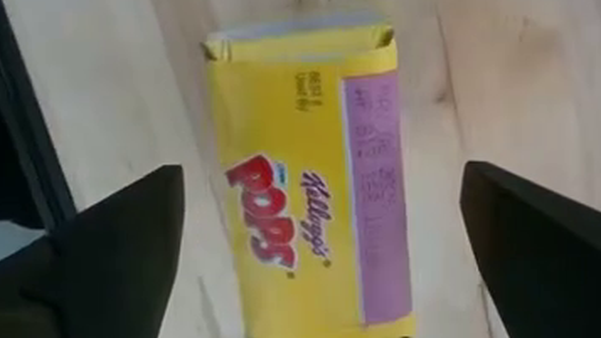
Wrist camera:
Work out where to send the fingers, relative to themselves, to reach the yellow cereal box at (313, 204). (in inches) Left: 0.2 in, then down: 0.1 in, then back: 0.0 in
